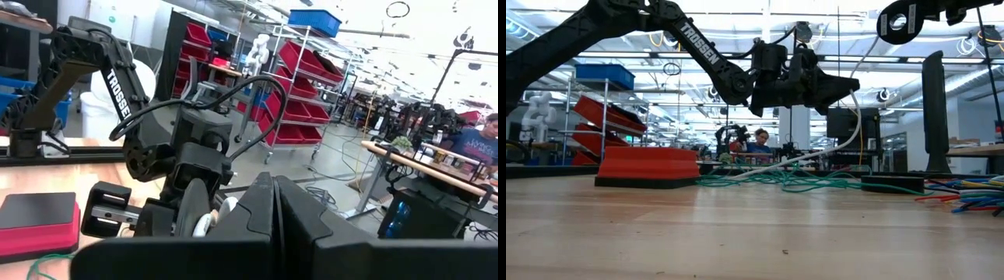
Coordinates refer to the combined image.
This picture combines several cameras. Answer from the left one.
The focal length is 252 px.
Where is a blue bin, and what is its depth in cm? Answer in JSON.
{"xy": [314, 19], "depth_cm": 288.9}
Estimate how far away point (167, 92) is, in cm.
454.4
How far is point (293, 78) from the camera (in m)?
3.035
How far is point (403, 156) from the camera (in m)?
2.063
